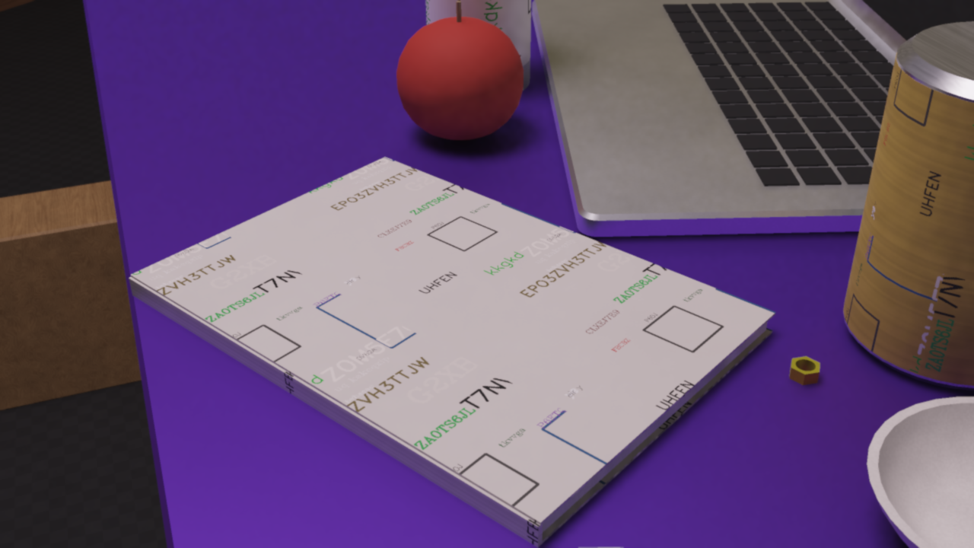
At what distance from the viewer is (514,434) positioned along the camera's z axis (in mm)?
332

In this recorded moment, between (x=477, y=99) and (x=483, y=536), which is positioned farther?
(x=477, y=99)

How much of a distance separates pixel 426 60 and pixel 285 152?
8.8cm

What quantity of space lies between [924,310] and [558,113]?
243 millimetres

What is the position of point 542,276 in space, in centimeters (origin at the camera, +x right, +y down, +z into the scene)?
(2.2, 0.1, 41.2)

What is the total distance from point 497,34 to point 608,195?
11.1 cm

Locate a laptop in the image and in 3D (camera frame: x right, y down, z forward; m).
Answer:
(723,109), at (0.123, -0.086, 0.543)

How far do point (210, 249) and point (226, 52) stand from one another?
0.869ft

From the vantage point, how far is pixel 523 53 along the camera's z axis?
59.0cm

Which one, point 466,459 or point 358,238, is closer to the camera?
point 466,459

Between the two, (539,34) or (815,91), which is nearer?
(815,91)

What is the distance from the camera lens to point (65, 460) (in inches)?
65.95

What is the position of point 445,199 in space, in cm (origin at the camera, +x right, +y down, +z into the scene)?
(-1.9, -3.3, 46.8)

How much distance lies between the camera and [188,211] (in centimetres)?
47.9

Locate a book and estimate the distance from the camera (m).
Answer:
(461, 335), 0.378 m

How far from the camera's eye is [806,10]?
682 mm

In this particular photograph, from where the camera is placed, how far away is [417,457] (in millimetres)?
327

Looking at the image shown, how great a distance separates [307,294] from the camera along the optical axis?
0.40 m

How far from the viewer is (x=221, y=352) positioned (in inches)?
15.20
